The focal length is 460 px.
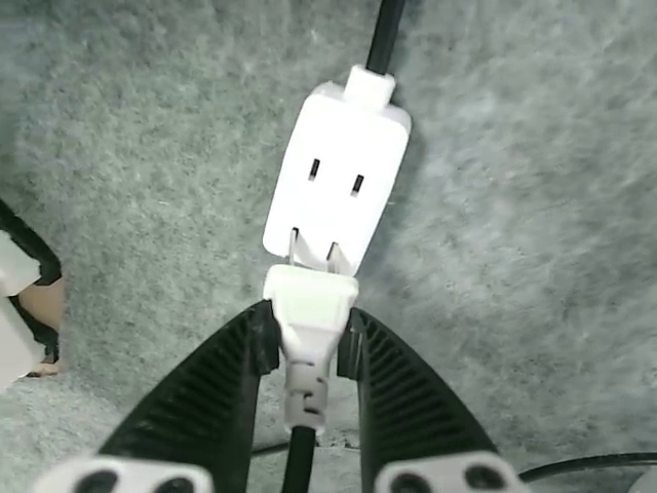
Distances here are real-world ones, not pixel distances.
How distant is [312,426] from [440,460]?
45 mm

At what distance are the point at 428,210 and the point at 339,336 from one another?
48mm

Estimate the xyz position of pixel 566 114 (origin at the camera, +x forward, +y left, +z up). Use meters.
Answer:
(0.119, -0.058, 0.034)

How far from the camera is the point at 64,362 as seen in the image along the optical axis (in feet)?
0.780

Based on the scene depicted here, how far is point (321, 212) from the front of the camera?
0.129 metres

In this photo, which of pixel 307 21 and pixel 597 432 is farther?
pixel 597 432

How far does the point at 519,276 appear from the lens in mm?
145

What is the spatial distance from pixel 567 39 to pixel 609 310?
8.1cm

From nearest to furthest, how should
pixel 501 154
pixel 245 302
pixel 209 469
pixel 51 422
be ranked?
pixel 209 469 → pixel 501 154 → pixel 245 302 → pixel 51 422

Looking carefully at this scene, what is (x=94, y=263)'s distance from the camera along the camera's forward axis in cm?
19.5

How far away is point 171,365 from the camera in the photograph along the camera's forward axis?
216 mm

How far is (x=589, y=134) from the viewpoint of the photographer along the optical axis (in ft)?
0.393

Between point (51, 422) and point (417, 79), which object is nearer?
point (417, 79)

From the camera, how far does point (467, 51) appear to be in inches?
4.64

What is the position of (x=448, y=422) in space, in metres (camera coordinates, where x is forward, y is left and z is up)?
(0.087, -0.021, -0.033)

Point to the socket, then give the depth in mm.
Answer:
(337, 180), 124 mm

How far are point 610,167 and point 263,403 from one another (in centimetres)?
16.5

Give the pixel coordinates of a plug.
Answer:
[310, 300]

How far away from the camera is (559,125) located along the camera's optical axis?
0.396ft
